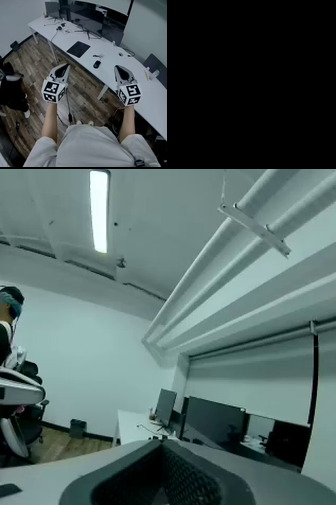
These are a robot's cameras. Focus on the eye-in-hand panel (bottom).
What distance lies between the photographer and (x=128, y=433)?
51.25 inches

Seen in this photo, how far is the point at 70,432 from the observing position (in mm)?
2248

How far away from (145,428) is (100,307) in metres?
2.58

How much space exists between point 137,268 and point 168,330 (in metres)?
1.70

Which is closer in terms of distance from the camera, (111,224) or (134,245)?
(111,224)

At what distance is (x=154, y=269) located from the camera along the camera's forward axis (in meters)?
3.10

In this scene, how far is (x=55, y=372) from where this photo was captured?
2567 millimetres

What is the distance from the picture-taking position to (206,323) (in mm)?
1784

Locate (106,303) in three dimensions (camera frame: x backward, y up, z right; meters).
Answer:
(-3.273, 0.717, -1.285)

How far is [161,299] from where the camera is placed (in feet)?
12.20

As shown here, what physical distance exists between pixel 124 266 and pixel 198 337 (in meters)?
1.71

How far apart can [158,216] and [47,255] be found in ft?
9.75

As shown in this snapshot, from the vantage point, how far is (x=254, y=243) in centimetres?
78.1

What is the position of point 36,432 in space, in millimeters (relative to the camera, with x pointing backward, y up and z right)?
(-1240, -992, -1447)

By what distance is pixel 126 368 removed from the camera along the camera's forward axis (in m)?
3.02

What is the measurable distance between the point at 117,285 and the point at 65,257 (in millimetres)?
1466

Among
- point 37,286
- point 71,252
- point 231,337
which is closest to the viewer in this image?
point 231,337

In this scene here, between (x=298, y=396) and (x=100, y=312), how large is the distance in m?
3.35

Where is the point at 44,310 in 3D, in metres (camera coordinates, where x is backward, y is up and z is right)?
(-2.810, 0.621, -2.490)

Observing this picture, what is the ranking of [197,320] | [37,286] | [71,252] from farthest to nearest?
[71,252], [37,286], [197,320]

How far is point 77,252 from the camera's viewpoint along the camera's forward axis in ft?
10.48

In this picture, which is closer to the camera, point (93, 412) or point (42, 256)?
point (93, 412)

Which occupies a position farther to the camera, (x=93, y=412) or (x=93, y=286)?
(x=93, y=286)
